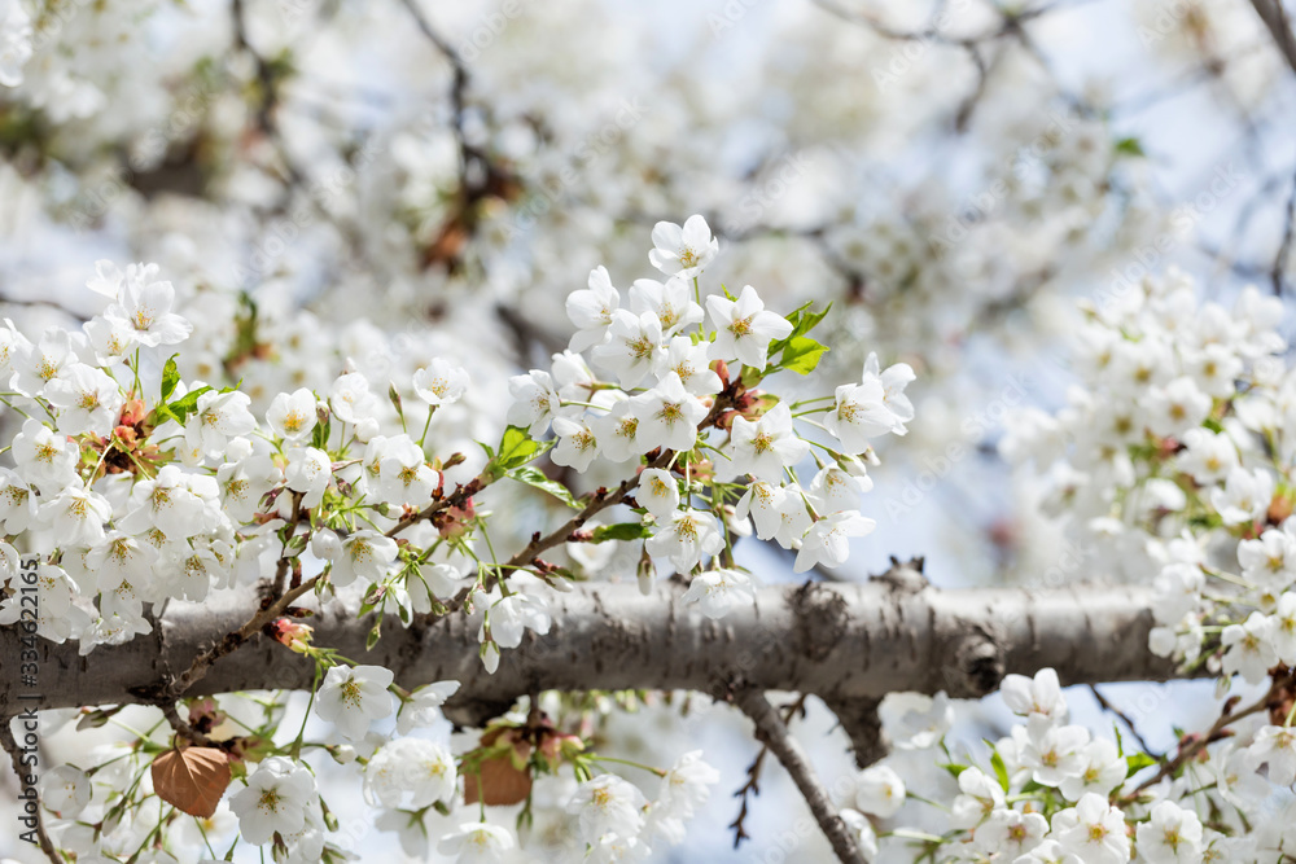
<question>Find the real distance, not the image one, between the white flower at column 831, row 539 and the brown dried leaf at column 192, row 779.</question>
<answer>Around 24.1 cm.</answer>
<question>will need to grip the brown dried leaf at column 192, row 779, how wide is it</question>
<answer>roughly 2.7 cm</answer>
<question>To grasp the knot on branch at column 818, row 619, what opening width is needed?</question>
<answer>About 2.4 cm.</answer>
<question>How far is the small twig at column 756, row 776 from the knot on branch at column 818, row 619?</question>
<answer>Around 7.3 cm, point to point.</answer>
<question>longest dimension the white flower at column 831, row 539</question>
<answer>3.0 cm or so.</answer>
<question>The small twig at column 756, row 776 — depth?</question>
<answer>Approximately 61.4 cm.</answer>
